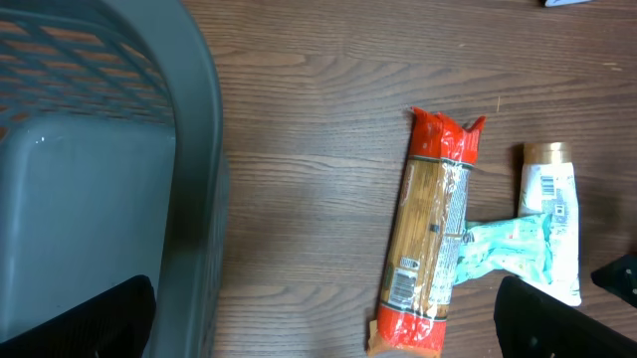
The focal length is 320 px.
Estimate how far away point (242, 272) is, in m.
0.395
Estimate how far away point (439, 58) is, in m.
0.412
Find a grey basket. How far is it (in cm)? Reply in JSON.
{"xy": [113, 165], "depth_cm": 35.7}
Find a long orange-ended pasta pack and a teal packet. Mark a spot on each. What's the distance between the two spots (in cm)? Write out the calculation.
Long orange-ended pasta pack: pixel (408, 328), depth ≈ 37.8 cm
Teal packet: pixel (505, 245), depth ≈ 38.5 cm
Offset in the image plane ≈ 15.2 cm
Depth offset = 38.5 - 37.8 = 0.7 cm
Straight-line distance = √(offset in the image plane² + depth offset²) = √(15.2² + 0.7²) = 15.2 cm
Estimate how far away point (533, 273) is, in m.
0.385
